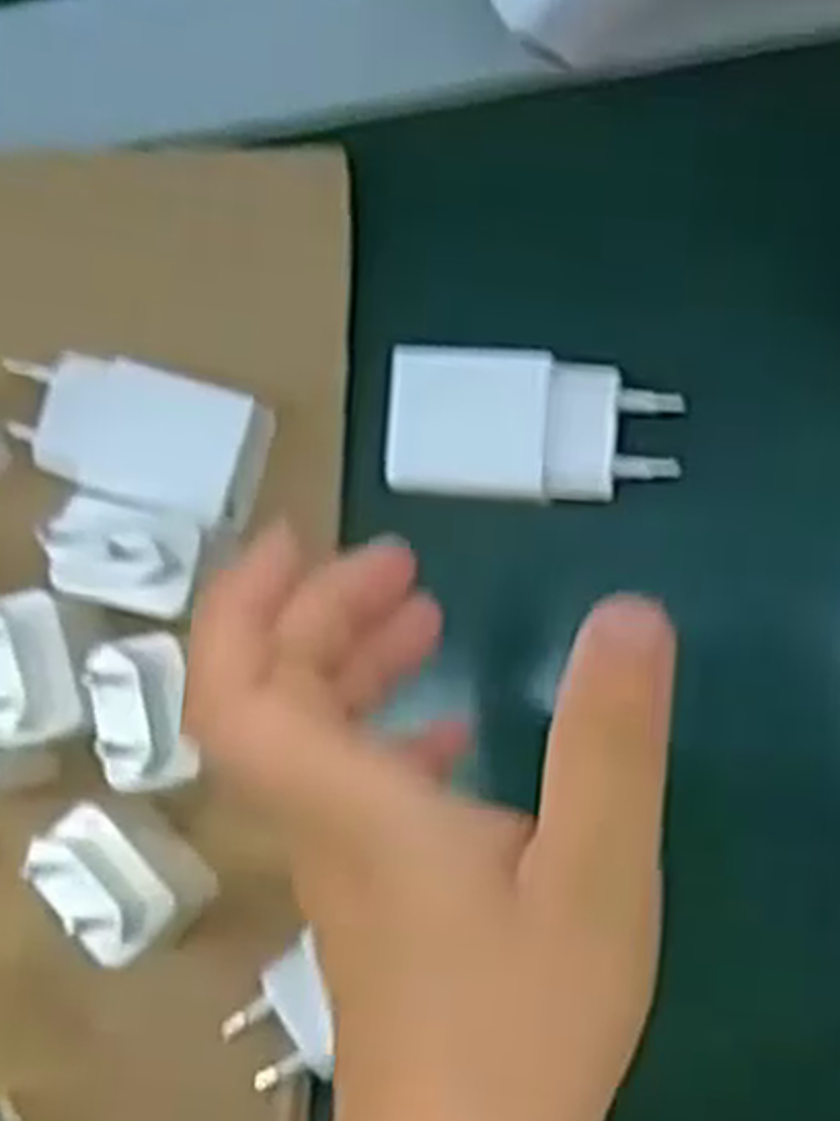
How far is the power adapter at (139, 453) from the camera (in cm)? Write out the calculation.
Endpoints: (5, 368), (269, 447)
Physical size ~ 8.0 cm
Size in pixels = sqrt((269 - 5)**2 + (447 - 368)**2) = 276 px
Focal length ~ 1630 px
Depth = focal length * physical size / size in pixels = 1630 * 8.0 / 276 = 47.2 cm
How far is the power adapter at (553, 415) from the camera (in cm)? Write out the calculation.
Endpoints: (387, 390), (686, 409)
Physical size ~ 8.4 cm
Size in pixels = sqrt((686 - 387)**2 + (409 - 390)**2) = 300 px
Depth = focal length * physical size / size in pixels = 1630 * 8.4 / 300 = 45.6 cm
